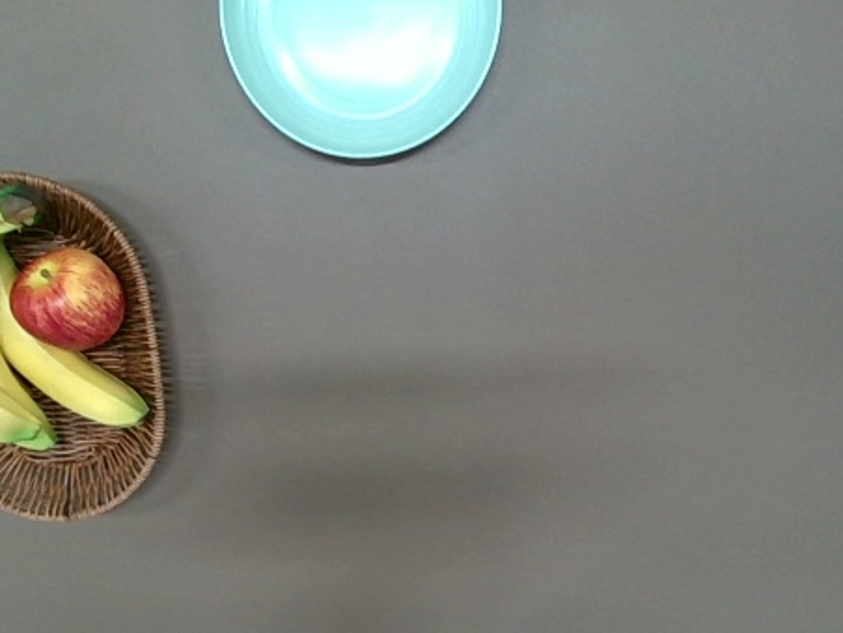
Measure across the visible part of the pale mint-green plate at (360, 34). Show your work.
Actual size ≈ 19.3 cm
Edges: (224, 44), (497, 44)
Size in the image = 497 - 224 = 273 px
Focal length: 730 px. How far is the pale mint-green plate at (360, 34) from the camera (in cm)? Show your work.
Distance from the camera = focal length * actual size / size in the image = 730 * 19.3 / 273 = 51.6 cm
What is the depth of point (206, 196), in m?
0.559
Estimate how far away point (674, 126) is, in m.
0.534
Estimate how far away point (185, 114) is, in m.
0.544
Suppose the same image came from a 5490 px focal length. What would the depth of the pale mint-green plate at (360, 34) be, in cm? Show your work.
Distance from the camera = focal length * actual size / size in the image = 5490 * 19.3 / 273 = 388.1 cm
